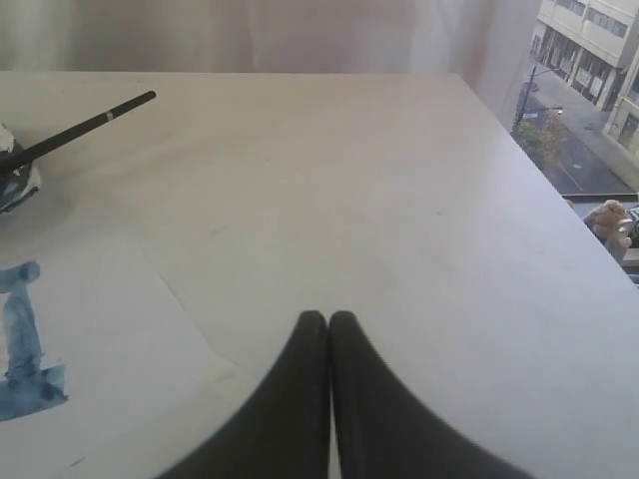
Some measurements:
Please report the distance between the lens and the surface at column 440, row 125. Tell me briefly.
=> I'd estimate 58.3 centimeters.
Is the surface at column 602, row 285 nearer the camera than the surface at column 157, row 63 is? (Y/N)
=> Y
Find the depth of the surface at column 531, row 442. Tell me briefly.
=> It's about 26.1 centimeters away.
Range to the surface at column 608, row 86? Tell me briefly.
=> About 263.8 centimeters from the camera.
In this image, which is closer: the surface at column 381, row 242 or the surface at column 126, row 375? Tell me briefly.
=> The surface at column 126, row 375 is closest.
